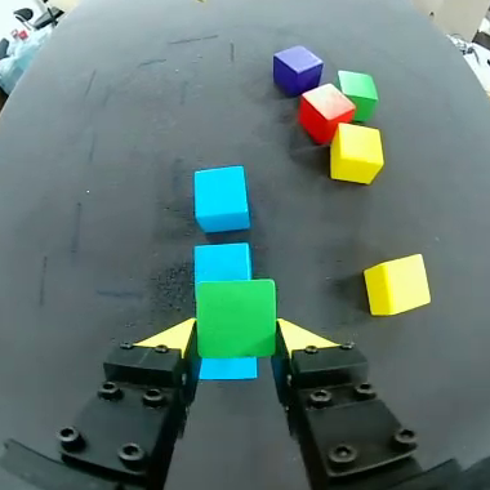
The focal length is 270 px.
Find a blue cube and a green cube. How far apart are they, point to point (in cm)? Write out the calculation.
Blue cube: at (221, 204), depth ≈ 15.4 cm
Green cube: at (236, 310), depth ≈ 10.1 cm
Offset in the image plane ≈ 4.5 cm
Depth offset = 15.4 - 10.1 = 5.3 cm
Distance = √(offset in the image plane² + depth offset²) = √(4.5² + 5.3²) = 7.0 cm
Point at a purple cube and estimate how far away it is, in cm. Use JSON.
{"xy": [298, 68], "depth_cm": 18.8}
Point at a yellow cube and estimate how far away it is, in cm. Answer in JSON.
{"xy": [396, 284], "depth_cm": 13.0}
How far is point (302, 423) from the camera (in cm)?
5.6
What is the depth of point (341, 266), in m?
0.166
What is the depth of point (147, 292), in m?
0.171
